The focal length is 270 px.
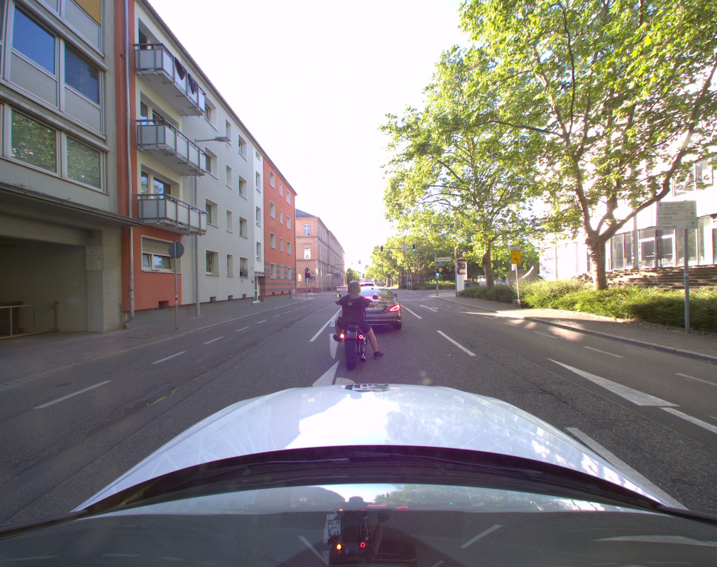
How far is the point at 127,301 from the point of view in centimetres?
955

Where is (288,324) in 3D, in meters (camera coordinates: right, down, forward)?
(-3.04, 1.68, 10.86)

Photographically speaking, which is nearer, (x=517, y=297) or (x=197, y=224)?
(x=197, y=224)

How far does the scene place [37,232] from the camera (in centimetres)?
756

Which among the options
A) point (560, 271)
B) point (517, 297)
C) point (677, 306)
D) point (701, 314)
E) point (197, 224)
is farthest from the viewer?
point (560, 271)

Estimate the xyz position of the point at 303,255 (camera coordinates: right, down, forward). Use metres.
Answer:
(-10.91, -4.80, 48.76)

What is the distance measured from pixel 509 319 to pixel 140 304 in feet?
47.5

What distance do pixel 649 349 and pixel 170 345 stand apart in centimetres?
1198

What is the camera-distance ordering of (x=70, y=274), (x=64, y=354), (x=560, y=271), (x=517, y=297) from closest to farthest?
(x=64, y=354), (x=70, y=274), (x=517, y=297), (x=560, y=271)

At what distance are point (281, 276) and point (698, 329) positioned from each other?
84.5 ft

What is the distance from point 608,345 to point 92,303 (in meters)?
15.2

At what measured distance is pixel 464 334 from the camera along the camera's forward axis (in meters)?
7.90

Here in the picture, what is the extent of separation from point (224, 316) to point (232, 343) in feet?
23.2

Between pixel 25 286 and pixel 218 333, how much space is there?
670cm

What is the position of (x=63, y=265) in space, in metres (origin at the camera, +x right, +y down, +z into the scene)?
(-10.14, -0.54, 9.07)

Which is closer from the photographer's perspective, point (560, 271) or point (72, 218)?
point (72, 218)

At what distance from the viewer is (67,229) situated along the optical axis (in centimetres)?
832

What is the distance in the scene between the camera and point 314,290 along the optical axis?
4855 centimetres

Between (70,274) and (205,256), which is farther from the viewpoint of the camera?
(205,256)

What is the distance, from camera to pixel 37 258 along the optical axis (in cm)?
909

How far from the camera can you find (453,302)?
70.4 feet

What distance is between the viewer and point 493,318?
1135 cm

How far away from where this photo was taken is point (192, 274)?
13.1 m
